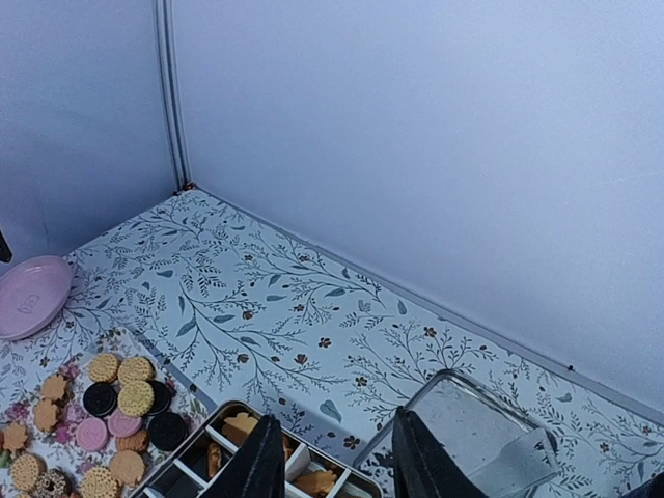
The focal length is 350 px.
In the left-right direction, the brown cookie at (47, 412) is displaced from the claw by thirty-five centimetres to the left.
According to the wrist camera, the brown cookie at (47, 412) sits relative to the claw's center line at twenty-two centimetres down.
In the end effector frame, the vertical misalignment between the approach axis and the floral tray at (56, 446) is twenty-four centimetres down.
